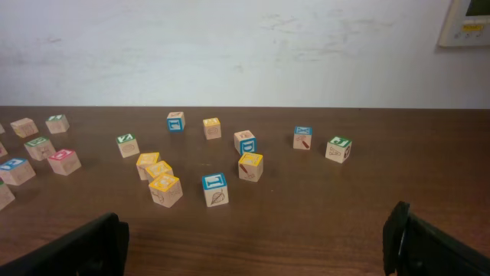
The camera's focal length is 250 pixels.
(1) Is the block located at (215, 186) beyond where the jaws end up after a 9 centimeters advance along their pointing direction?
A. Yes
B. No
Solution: A
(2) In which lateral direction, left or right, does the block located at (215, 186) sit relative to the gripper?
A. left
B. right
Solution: A
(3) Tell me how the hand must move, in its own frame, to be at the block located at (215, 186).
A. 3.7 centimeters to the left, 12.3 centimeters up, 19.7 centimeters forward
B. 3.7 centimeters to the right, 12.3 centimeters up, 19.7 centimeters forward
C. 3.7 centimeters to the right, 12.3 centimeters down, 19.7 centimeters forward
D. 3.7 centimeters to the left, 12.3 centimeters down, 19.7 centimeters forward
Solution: D
